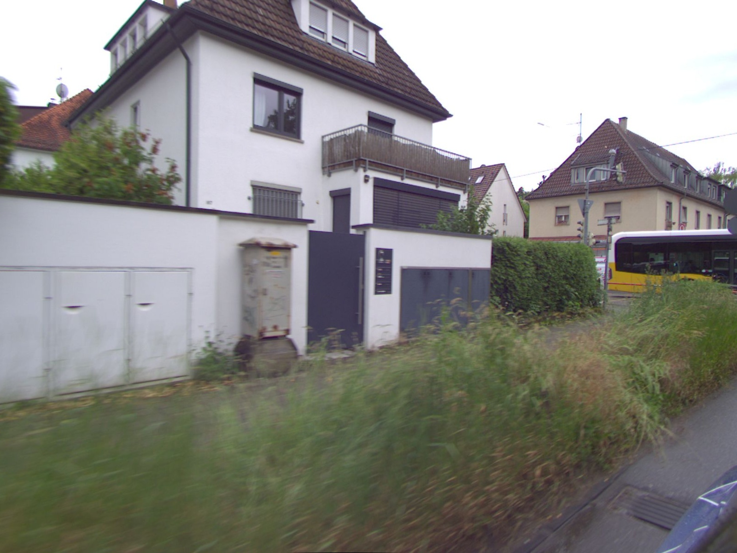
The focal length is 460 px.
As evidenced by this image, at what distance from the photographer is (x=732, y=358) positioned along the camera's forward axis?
6.88m

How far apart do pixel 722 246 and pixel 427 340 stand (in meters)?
21.1

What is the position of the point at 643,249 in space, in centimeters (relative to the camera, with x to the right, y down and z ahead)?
(1387, -133, 2387)

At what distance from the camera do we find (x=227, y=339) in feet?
18.4

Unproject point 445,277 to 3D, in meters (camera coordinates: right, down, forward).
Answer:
(1.41, 0.02, 8.55)

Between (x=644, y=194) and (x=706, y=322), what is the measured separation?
112 feet

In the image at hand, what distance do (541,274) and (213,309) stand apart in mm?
8371

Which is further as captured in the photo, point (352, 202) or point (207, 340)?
point (352, 202)

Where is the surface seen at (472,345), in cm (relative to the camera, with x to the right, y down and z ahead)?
(176, 114, 794)

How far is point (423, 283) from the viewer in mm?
8107

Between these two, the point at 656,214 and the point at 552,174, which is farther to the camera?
the point at 552,174

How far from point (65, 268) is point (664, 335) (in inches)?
272

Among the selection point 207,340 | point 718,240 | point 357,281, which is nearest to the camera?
point 207,340

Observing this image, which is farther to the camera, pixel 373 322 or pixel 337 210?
pixel 337 210

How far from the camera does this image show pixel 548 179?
41.4 meters

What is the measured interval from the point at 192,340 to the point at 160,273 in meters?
0.82

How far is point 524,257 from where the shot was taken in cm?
1057

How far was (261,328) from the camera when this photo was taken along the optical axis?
5.34 metres

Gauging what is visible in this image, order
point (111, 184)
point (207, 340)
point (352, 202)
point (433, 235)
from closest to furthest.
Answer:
point (207, 340)
point (111, 184)
point (433, 235)
point (352, 202)

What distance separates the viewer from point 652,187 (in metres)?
34.9

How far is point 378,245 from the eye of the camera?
7356 mm

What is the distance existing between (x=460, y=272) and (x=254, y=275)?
15.0 ft

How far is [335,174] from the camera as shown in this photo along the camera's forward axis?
13898 millimetres
